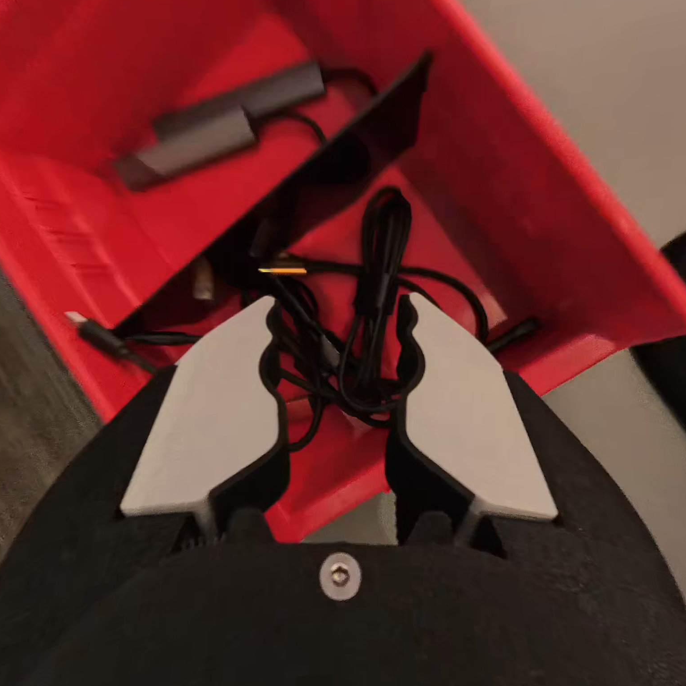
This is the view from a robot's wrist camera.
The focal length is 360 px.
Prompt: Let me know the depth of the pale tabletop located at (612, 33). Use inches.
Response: Its depth is about 7 in.

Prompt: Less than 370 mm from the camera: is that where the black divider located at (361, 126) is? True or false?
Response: True

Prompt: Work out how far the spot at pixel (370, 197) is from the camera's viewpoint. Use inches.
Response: Approximately 9 in.

